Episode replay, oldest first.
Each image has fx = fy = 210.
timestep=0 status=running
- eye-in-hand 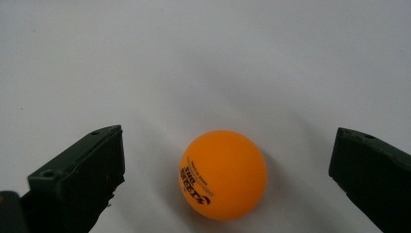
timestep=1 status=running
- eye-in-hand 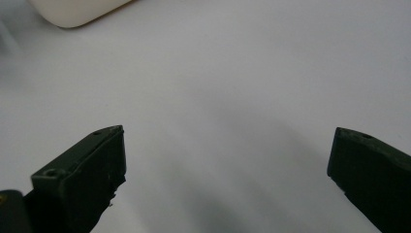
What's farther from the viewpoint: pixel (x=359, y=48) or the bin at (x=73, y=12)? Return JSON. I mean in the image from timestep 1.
{"value": "bin at (x=73, y=12)"}
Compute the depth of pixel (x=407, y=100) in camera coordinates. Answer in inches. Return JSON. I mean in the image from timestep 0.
{"value_in": 5.1}
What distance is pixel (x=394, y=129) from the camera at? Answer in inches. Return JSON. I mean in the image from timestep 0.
{"value_in": 4.8}
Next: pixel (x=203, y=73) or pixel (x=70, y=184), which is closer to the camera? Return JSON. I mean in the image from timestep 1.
{"value": "pixel (x=70, y=184)"}
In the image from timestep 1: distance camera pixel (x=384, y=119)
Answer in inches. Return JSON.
{"value_in": 5.9}
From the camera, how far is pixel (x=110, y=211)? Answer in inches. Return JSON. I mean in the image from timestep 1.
{"value_in": 5.2}
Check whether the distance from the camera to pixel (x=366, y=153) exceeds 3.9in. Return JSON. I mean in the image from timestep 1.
{"value": false}
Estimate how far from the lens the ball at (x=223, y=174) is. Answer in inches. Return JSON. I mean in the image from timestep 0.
{"value_in": 3.2}
